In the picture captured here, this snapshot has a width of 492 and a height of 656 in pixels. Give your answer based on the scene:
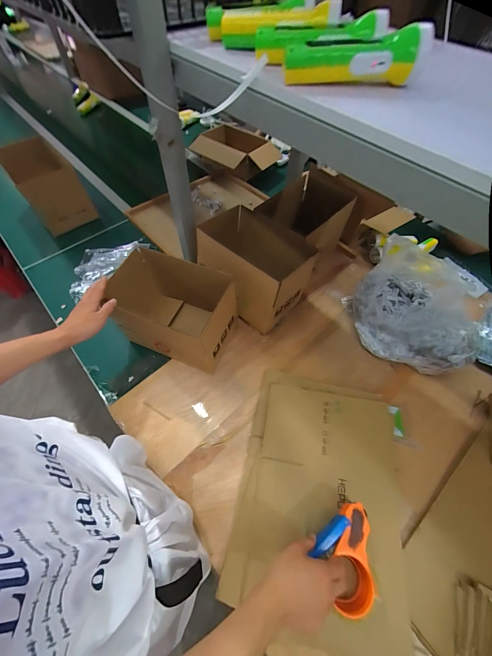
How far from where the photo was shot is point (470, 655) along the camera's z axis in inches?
16.15

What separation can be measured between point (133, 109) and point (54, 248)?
1.090 meters

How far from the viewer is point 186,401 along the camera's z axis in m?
0.656

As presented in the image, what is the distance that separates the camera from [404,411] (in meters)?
0.651

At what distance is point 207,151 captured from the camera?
114.9 cm

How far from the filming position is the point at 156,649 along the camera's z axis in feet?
1.028

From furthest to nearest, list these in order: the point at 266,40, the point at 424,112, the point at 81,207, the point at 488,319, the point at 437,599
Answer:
the point at 81,207
the point at 488,319
the point at 437,599
the point at 266,40
the point at 424,112

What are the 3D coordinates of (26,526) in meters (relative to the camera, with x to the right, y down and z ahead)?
(-0.157, 0.142, 0.187)

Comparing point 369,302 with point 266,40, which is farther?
point 369,302

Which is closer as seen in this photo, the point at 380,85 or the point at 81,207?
the point at 380,85

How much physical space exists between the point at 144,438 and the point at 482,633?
68.4cm

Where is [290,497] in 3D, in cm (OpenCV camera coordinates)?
(9.1, 34.7, 53.3)

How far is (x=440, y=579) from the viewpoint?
1.545 feet

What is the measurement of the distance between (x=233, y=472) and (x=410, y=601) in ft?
1.241

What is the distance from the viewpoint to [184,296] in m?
0.779

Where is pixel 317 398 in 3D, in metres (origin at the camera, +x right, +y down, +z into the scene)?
(0.175, 0.174, 0.641)

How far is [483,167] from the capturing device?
36.8cm

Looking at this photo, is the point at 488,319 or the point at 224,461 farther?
the point at 488,319

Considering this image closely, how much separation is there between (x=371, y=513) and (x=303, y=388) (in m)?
0.281

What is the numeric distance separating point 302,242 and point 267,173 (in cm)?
76.5

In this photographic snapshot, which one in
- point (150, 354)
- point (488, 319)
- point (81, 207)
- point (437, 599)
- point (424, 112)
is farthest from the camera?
point (81, 207)

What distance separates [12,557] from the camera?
160mm

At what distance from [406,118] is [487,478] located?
705mm
